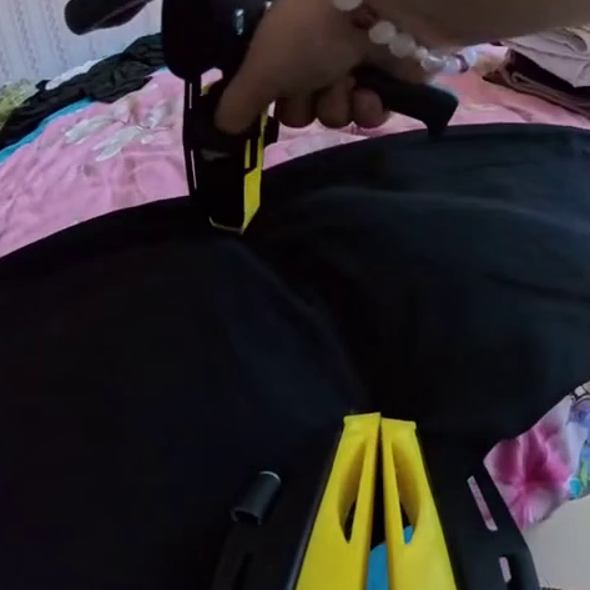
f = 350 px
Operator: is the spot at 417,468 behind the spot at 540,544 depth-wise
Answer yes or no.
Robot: no
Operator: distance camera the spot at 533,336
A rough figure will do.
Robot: 7 inches
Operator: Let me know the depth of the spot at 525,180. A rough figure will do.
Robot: 11 inches
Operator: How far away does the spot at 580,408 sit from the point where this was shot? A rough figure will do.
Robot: 7 inches
